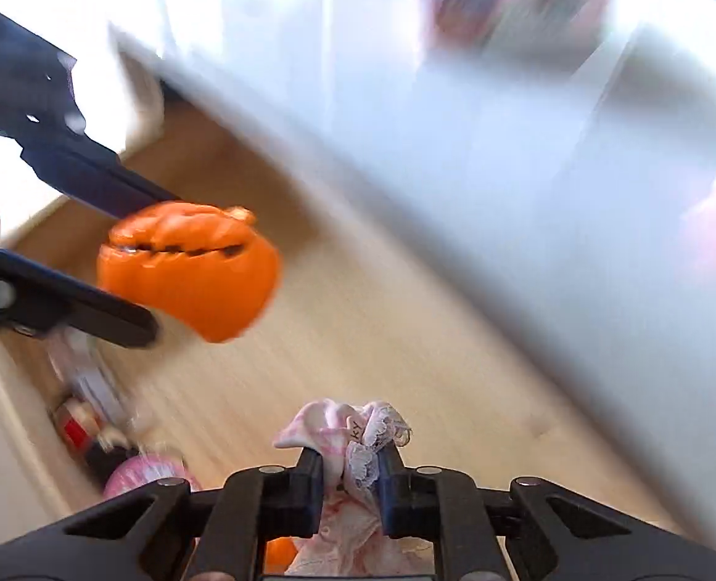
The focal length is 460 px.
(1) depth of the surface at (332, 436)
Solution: Estimated at 11.3 cm.
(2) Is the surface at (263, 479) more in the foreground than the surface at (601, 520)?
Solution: Nope.
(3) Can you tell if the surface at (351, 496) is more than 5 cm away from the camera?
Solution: Yep.
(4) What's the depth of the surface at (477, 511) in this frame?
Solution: Looks like 7.4 cm.
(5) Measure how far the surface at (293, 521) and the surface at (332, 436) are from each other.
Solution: 2.8 cm or so.
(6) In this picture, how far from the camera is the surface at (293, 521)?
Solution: 8.9 cm from the camera.
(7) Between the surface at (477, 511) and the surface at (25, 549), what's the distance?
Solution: Close to 7.9 cm.
